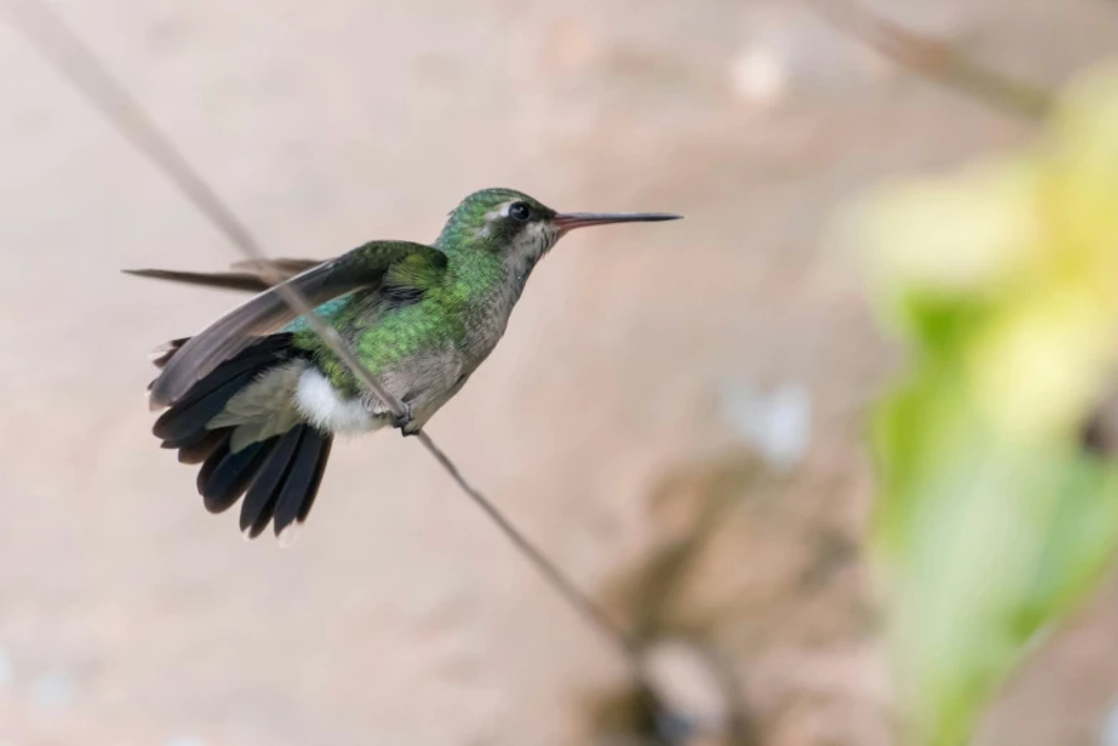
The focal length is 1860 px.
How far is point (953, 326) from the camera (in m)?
0.237
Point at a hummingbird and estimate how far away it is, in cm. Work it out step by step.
Position in the image: (386, 322)
Edges: (180, 450), (673, 215)
Size in pixels = √((673 − 180)² + (450 − 215)²) = 546 px
True size ≈ 8.4 cm
Depth = focal length × true size ÷ size in pixels = 1860 × 8.4 ÷ 546 = 28.6 cm
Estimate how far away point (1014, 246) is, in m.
0.238
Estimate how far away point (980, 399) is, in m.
0.237
